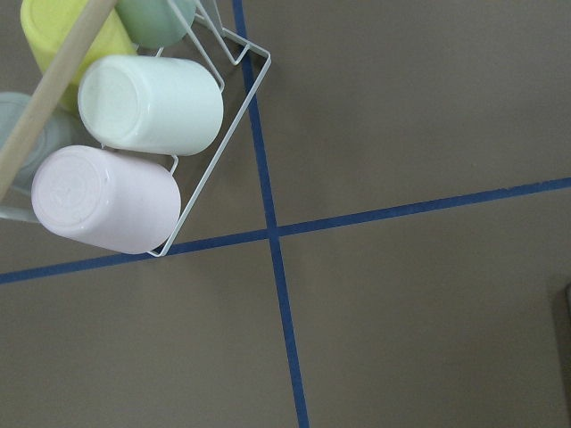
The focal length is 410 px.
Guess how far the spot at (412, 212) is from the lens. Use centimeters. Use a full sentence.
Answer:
Looking through the camera, the spot at (412, 212) is about 41.0 cm away.
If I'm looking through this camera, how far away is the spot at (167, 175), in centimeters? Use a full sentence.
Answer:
The z-distance from the camera to the spot at (167, 175) is 32.9 cm.
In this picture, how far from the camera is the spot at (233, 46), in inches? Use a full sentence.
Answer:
Seen from the camera, the spot at (233, 46) lies at a depth of 16.8 in.
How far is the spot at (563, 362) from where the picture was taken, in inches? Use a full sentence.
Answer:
The distance from the camera to the spot at (563, 362) is 15.6 in.
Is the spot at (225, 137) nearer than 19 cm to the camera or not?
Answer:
no
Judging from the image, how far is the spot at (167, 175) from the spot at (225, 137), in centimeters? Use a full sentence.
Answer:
The distance from the spot at (167, 175) to the spot at (225, 137) is 10.2 cm.
